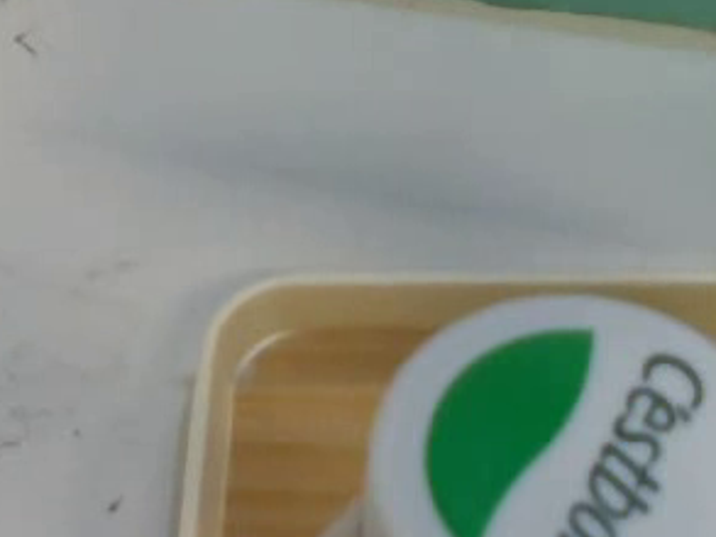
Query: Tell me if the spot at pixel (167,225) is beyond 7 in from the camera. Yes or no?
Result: yes
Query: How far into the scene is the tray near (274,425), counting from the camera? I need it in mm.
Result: About 346 mm.
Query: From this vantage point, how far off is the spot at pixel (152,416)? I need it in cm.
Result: About 35.3 cm.
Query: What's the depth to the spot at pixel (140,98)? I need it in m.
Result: That's 0.400 m.
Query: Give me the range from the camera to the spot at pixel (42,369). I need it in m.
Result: Close to 0.360 m.
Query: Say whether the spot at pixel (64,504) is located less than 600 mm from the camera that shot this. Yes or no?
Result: yes
